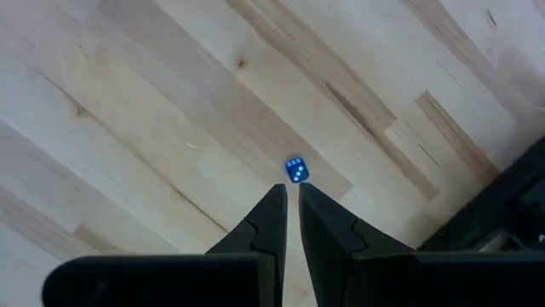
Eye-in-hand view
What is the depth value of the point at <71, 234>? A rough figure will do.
~22 centimetres

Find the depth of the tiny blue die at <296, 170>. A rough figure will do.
~21 centimetres

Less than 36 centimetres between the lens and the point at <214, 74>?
Yes

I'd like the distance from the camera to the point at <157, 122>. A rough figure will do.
~20 centimetres

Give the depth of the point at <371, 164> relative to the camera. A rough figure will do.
~21 centimetres

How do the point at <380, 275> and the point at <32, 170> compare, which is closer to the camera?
The point at <380, 275>

